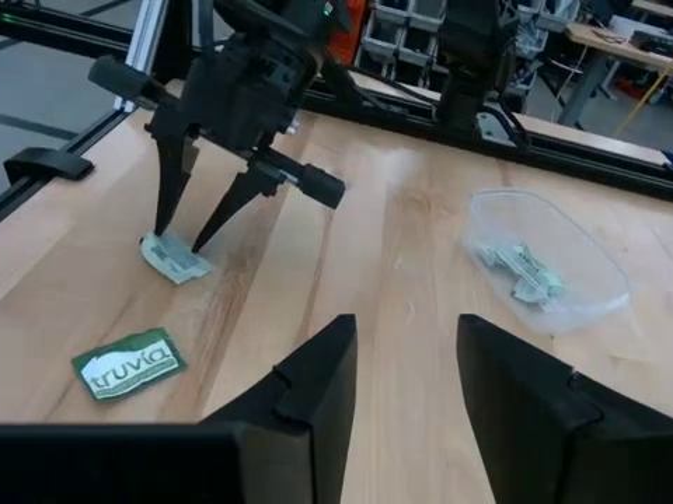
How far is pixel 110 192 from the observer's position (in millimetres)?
380

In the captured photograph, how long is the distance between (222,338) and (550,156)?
480mm

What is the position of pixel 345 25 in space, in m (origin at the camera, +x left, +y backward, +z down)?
(-0.007, -0.341, -0.170)

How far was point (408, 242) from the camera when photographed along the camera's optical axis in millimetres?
407

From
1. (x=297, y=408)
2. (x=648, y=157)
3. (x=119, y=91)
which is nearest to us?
(x=297, y=408)

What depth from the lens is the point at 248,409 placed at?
0.062 meters

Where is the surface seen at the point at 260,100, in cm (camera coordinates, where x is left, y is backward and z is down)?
(4.6, -27.7, -9.2)

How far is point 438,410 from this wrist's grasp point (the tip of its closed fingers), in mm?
199

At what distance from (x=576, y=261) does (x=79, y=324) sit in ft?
1.391

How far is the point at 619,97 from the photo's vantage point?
11.965 feet

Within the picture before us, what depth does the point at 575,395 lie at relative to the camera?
0.210 feet

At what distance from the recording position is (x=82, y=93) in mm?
2123

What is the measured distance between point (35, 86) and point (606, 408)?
256.0 cm

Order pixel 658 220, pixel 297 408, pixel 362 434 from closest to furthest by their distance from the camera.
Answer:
pixel 297 408
pixel 362 434
pixel 658 220

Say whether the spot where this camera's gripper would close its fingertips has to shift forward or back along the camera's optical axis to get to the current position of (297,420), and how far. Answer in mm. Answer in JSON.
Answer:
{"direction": "back", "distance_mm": 49}

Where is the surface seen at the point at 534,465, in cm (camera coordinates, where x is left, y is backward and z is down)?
(-3.0, -6.7, 3.2)

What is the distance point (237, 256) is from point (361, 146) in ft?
0.783

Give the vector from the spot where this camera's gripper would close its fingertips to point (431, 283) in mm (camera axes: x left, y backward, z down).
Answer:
(-62, -263, 7)

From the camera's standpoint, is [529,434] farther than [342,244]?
No

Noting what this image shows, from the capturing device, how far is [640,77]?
357.4 centimetres

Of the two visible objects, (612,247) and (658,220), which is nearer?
(612,247)

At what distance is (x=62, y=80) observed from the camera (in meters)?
2.174

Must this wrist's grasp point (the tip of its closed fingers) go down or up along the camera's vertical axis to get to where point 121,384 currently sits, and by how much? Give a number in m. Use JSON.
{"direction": "down", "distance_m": 0.055}

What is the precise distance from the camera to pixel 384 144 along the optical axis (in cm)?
54.1

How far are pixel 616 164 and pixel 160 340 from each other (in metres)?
0.621

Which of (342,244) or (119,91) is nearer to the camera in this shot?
(119,91)

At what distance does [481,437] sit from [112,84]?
306mm
